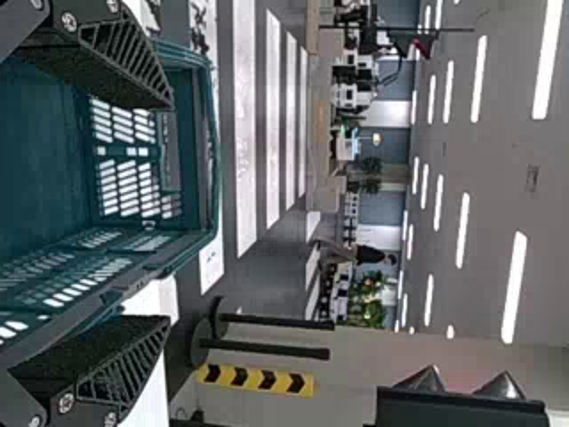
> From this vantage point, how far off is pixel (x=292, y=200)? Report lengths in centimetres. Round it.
543 cm
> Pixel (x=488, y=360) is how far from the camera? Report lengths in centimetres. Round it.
265 cm
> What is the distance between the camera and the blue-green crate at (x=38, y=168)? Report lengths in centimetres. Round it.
40 cm
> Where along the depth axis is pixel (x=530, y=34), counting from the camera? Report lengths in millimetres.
3811 mm
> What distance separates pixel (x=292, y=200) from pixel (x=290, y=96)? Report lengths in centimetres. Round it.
139 cm
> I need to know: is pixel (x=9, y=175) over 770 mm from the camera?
no
